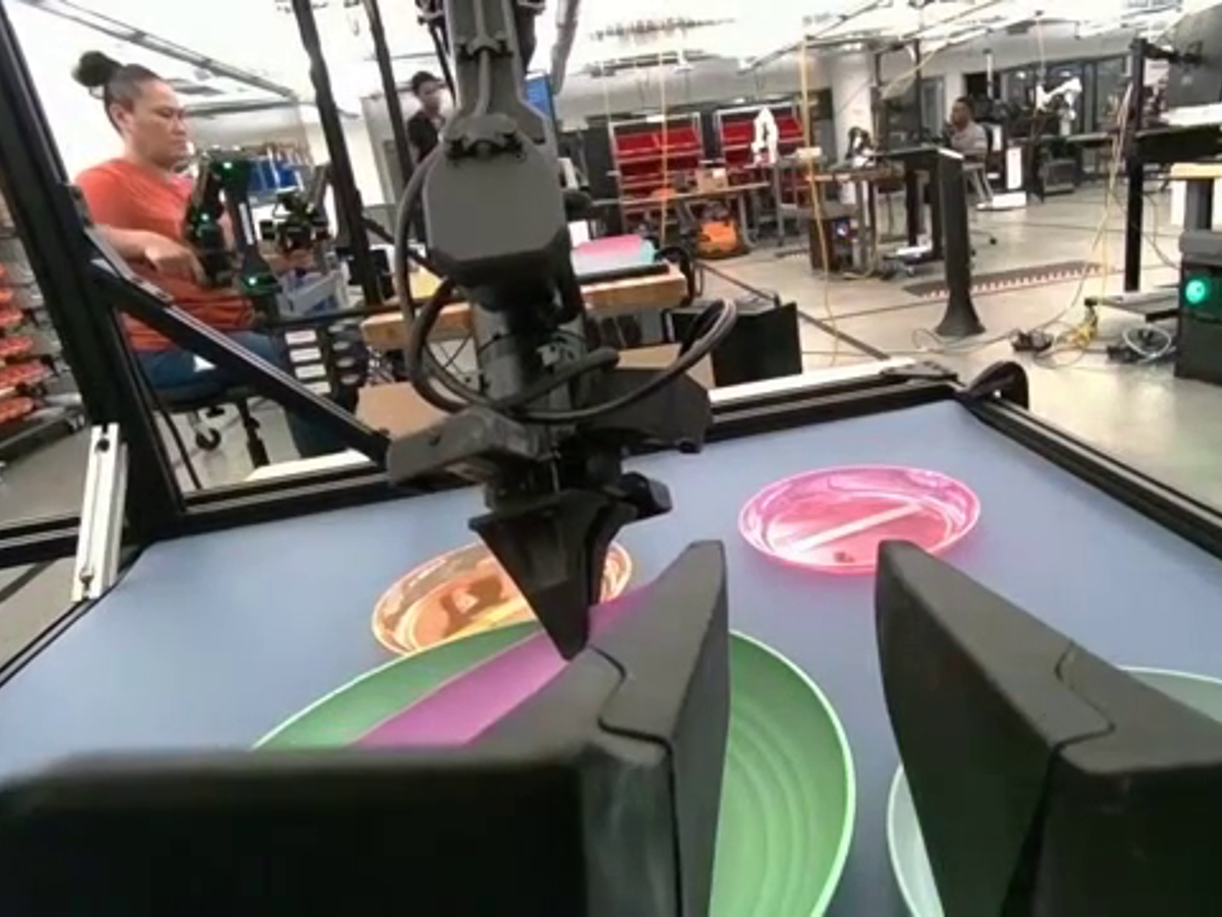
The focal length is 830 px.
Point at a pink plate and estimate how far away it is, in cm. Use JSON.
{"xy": [818, 520], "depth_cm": 58.6}
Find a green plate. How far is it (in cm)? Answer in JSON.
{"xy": [790, 773], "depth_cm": 31.6}
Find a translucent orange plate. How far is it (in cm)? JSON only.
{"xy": [451, 599], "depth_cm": 52.3}
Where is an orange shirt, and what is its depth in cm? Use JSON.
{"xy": [136, 194], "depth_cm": 217.5}
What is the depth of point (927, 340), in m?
3.755
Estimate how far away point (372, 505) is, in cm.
74.5
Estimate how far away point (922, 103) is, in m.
4.808
